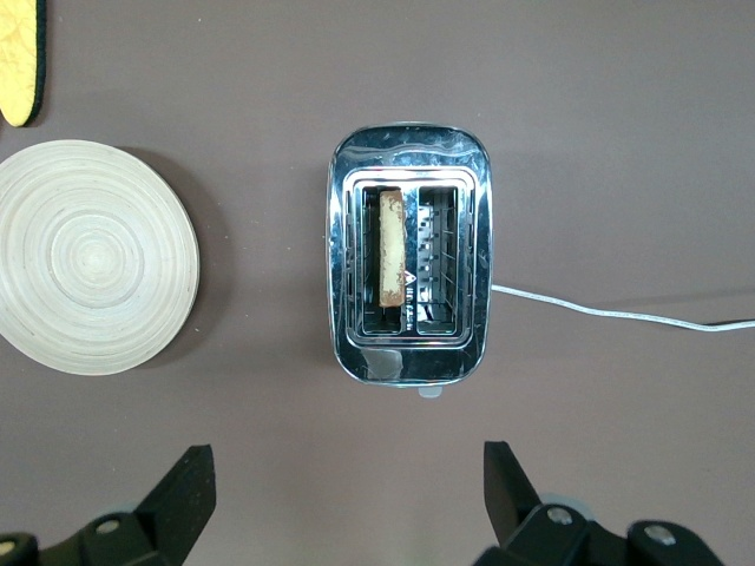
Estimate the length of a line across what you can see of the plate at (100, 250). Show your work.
True span ~ 29.6 cm
Edges: (99, 144), (99, 374)
Span in the image = 374 - 144 = 230 px
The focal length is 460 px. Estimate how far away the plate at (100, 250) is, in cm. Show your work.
Distance = focal length * true span / span in the image = 460 * 29.6 / 230 = 59.2 cm
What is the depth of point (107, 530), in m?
0.103
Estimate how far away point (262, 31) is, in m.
0.572
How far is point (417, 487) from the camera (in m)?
0.652
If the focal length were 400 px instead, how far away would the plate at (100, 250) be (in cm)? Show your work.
Distance = focal length * true span / span in the image = 400 * 29.6 / 230 = 51.5 cm
